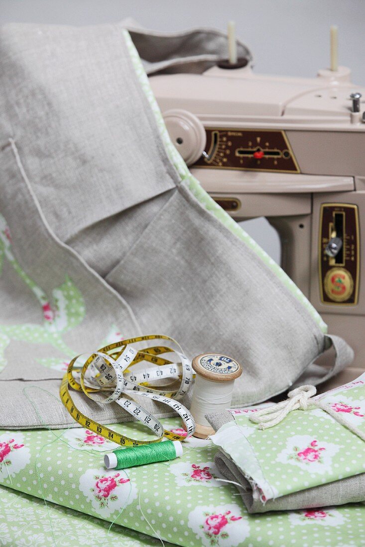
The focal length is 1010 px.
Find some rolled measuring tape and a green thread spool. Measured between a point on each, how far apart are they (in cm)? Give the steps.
Rolled measuring tape: at (129, 384), depth: about 64.7 cm
Green thread spool: at (143, 454), depth: about 59.0 cm
Gap across the image: about 3.6 cm
Depth gap = 64.7 - 59.0 = 5.7 cm
Distance = sqrt(gap across the image^2 + depth gap^2) = sqrt(3.6^2 + 5.7^2) = 6.7 cm
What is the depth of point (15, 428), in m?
0.63
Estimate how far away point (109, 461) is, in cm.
58.4
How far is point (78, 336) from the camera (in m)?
0.73
